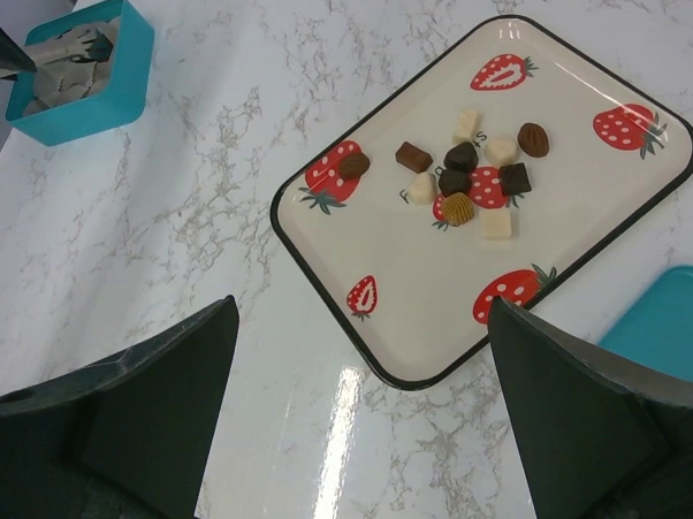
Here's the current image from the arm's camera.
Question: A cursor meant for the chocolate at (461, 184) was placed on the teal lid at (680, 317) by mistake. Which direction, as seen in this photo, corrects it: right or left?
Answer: left

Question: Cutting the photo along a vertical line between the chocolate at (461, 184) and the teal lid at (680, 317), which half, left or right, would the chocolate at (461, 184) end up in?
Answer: left

